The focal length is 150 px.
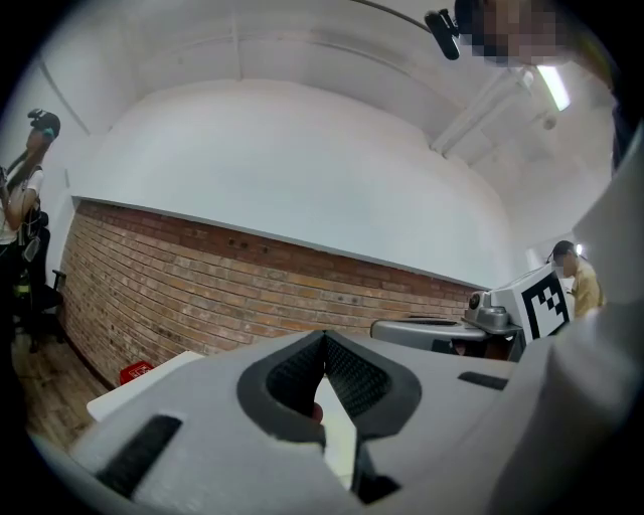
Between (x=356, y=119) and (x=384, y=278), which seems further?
(x=356, y=119)

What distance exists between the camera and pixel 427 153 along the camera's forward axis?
1.148 meters

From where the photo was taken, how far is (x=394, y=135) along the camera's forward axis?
1.093m

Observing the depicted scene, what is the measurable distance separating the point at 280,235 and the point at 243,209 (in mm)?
225

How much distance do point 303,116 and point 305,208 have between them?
33.80 inches

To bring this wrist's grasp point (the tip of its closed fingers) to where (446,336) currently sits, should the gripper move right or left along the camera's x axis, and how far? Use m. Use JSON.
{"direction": "right", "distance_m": 0.094}

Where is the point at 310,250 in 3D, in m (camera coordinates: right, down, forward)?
(-0.056, -0.023, 0.829)

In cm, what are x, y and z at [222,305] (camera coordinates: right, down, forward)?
(-49.6, 25.6, 67.4)

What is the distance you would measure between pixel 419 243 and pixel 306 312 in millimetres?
766

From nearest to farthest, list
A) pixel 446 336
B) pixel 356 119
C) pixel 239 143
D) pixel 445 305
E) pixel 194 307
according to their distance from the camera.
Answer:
1. pixel 446 336
2. pixel 194 307
3. pixel 239 143
4. pixel 445 305
5. pixel 356 119

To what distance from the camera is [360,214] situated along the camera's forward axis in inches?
30.82

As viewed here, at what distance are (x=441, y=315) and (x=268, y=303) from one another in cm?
118.8

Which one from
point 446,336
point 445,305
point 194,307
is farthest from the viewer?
point 445,305

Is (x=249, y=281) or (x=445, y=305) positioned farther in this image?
(x=445, y=305)

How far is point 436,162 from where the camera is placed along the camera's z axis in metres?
1.148

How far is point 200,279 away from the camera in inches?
26.73

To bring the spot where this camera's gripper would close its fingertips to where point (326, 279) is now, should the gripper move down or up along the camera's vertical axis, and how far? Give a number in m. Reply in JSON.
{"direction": "down", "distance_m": 0.076}

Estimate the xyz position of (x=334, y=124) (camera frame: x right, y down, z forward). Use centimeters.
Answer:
(10.8, -100.9, 95.2)

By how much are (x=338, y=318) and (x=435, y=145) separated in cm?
191.3

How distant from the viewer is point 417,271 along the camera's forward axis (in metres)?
0.814

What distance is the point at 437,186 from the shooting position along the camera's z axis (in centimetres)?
103.4

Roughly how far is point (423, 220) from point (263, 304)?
42.98 inches

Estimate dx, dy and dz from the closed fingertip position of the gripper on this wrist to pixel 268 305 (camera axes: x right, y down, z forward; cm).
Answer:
(-27.1, 19.9, 61.0)

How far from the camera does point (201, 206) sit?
62.5cm

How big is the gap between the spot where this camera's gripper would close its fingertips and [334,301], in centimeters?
70.9

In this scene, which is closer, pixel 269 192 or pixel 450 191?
pixel 269 192

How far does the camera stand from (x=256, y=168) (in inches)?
28.63
